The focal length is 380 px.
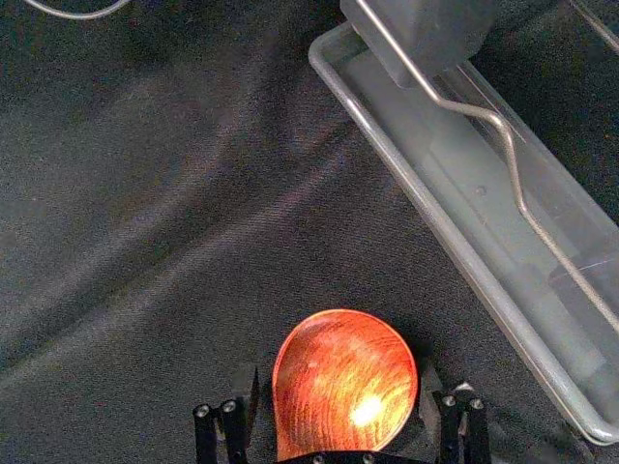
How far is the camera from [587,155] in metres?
0.20

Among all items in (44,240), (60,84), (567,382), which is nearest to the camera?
(567,382)

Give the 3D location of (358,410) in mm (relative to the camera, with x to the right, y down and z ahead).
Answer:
(22, 79, 168)

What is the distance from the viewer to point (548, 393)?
0.17m

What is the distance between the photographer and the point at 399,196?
0.662ft

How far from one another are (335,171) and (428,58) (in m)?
0.07

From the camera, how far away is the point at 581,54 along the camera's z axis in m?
0.21

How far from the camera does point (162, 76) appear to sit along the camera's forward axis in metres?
0.23

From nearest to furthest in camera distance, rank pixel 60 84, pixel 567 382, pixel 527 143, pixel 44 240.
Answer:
pixel 567 382 → pixel 527 143 → pixel 44 240 → pixel 60 84

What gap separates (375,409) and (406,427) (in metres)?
0.02

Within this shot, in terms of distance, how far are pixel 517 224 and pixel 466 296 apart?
0.04 meters

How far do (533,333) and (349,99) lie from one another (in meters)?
0.14

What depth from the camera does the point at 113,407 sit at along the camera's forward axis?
189 mm

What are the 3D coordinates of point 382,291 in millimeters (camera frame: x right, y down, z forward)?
(37, 29, 191)

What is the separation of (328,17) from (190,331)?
7.86 inches

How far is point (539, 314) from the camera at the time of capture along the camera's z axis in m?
0.17

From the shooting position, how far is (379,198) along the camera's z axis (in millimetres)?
203

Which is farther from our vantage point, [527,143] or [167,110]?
[167,110]

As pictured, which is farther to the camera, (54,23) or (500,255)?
(54,23)

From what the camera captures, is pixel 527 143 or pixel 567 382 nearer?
pixel 567 382

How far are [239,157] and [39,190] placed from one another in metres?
0.12

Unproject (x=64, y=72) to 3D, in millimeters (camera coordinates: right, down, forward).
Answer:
(-154, -101, 237)

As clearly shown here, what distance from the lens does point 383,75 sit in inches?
8.25
